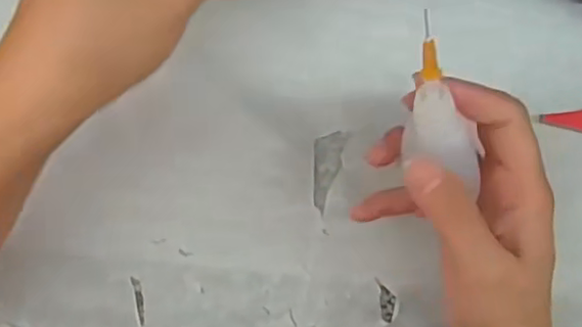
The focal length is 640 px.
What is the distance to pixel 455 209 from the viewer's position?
0.798ft

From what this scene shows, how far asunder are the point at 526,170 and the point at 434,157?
0.123ft

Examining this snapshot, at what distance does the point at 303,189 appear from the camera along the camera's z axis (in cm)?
31.3

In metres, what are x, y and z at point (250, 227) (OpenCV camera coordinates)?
(-0.019, 0.031, 0.313)

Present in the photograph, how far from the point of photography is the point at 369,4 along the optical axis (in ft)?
1.067

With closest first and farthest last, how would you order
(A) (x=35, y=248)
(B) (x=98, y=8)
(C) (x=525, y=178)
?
(B) (x=98, y=8)
(C) (x=525, y=178)
(A) (x=35, y=248)

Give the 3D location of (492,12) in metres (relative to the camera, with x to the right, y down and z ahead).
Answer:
(0.106, -0.080, 0.328)

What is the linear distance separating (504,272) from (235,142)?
14.3 cm

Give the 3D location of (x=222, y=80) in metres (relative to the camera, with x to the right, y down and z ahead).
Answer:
(-0.033, -0.041, 0.317)

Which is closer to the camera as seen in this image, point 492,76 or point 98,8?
point 98,8

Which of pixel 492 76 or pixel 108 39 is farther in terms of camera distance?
pixel 492 76

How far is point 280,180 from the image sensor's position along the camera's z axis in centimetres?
31.4

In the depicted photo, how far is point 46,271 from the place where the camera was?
31.1 cm

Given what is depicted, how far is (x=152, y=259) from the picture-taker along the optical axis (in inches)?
12.26

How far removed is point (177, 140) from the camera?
1.036ft

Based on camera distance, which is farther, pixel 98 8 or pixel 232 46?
pixel 232 46

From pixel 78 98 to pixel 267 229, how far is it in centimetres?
12.5

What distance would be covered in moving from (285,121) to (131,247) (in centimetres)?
9.5

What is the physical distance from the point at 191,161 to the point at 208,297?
0.066 m

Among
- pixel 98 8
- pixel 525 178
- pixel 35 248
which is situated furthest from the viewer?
pixel 35 248

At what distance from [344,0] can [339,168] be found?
8.6 cm

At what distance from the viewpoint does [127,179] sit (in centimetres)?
31.4

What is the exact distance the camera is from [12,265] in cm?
31.0
